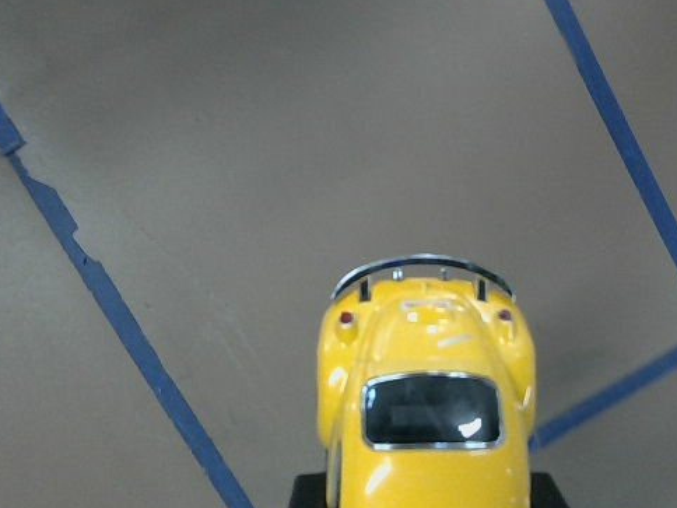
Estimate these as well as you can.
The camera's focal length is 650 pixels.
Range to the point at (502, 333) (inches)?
Looks like 5.2 in.

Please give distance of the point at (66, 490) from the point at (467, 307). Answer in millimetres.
Around 235 mm.

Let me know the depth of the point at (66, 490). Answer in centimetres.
About 29.1 cm.

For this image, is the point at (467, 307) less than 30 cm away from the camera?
yes

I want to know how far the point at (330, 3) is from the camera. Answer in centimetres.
Its depth is about 28.7 cm.

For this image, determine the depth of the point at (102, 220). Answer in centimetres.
Around 28.7 cm.

